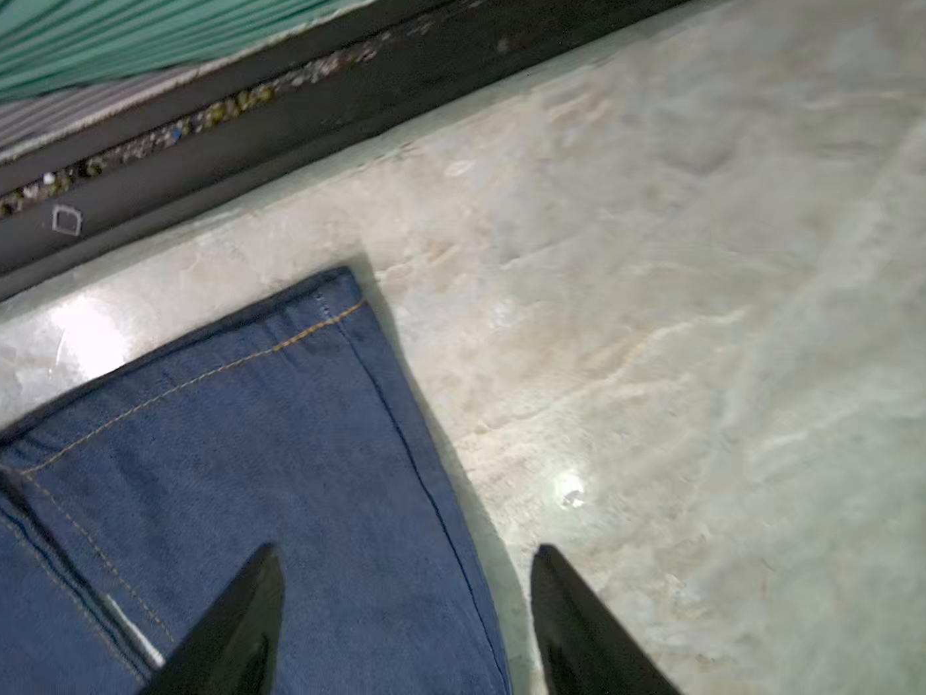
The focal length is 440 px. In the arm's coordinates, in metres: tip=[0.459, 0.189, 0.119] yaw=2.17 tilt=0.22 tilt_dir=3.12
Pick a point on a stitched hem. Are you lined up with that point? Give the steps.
Stitched hem: pixel (355, 308)
Spot straight below the gripper: (369, 368)
Offset right in the image ≈ -0.006 m
Offset up in the image ≈ 0.026 m
Image right, in the arm's axes = (cos(yaw), sin(yaw)) = (cos(2.17), sin(2.17)) = (-0.564, 0.826)
Image up, in the arm's axes = (-sin(yaw), cos(yaw)) = (-0.826, -0.564)
Move = offset right · image right + offset up · image up = -0.006 · (-0.564, 0.826) + 0.026 · (-0.826, -0.564) = (-0.018, -0.020) m
Goal = tip + move = (0.459, 0.189) + (-0.018, -0.020) = (0.441, 0.169) m
Length of the move = √((-0.018)² + (-0.020)²) = 0.027 m
Lined up (within 0.02 m)? 0.027 ≥ 0.02, so no
